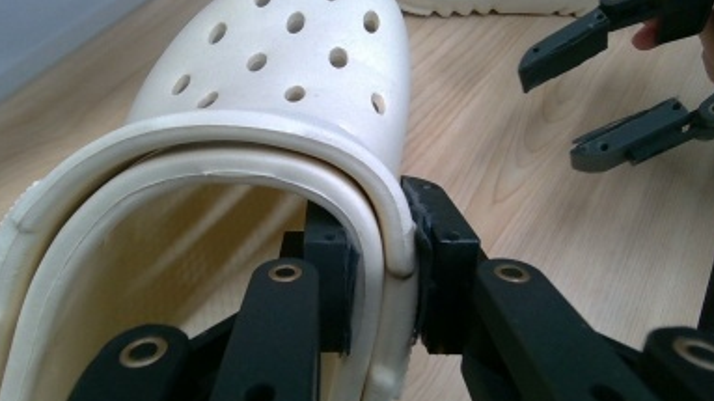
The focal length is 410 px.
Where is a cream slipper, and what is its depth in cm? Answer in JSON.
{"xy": [99, 222], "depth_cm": 8.1}
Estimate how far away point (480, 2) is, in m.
0.270
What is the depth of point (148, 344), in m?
0.061
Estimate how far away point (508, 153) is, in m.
0.234
